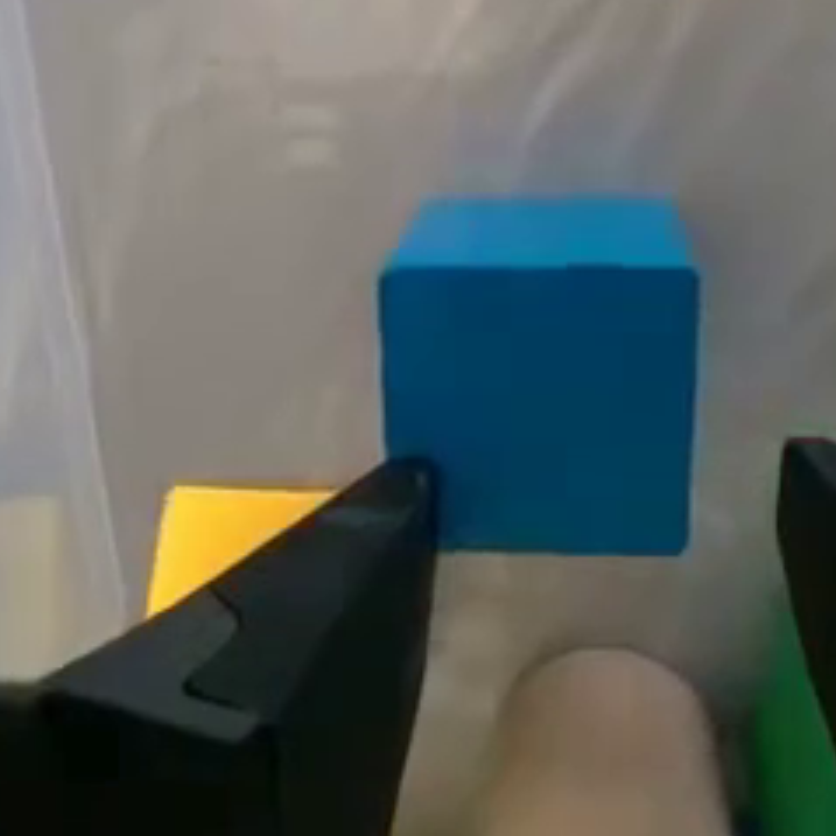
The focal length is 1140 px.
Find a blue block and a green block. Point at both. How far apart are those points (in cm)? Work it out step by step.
Blue block: at (536, 288), depth ≈ 10.3 cm
Green block: at (792, 739), depth ≈ 14.0 cm
Gap in the image plane ≈ 6.5 cm
Depth gap = 14.0 − 10.3 = 3.7 cm
Total distance = √(gap in the image plane² + depth gap²) = √(6.5² + 3.7²) = 7.5 cm
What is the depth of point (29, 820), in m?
0.035
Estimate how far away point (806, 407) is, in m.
0.140
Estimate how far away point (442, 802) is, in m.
0.162
